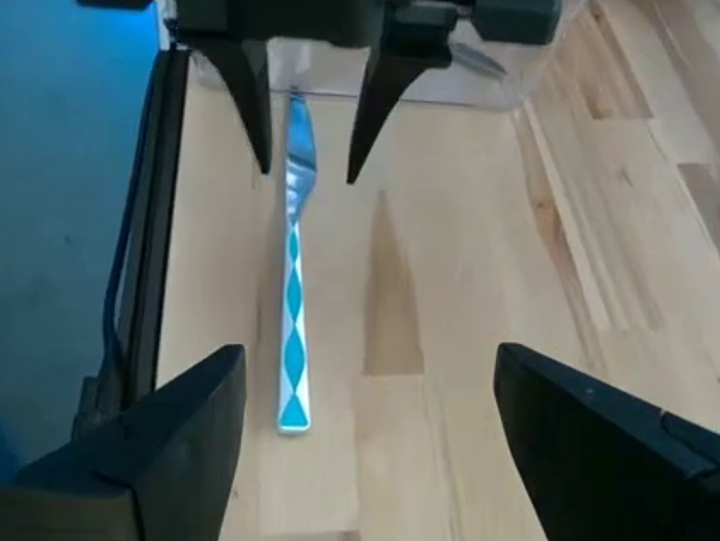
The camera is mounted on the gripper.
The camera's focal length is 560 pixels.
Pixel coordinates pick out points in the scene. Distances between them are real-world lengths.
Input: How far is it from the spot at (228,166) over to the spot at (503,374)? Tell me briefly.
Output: roughly 0.267 meters
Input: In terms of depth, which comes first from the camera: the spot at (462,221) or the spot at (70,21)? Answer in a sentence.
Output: I'd say the spot at (462,221).
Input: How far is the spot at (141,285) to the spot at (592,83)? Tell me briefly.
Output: Around 0.332 meters.
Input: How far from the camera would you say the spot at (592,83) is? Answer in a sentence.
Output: The spot at (592,83) sits about 0.398 meters away.
